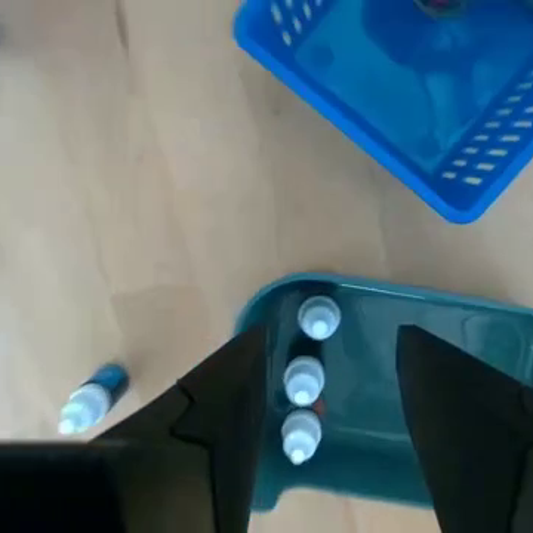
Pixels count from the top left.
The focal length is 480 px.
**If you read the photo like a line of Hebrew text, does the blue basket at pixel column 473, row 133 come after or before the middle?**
Before

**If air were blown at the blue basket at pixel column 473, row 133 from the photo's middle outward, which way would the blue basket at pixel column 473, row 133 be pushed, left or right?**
Right

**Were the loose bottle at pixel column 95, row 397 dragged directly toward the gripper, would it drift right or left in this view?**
Right

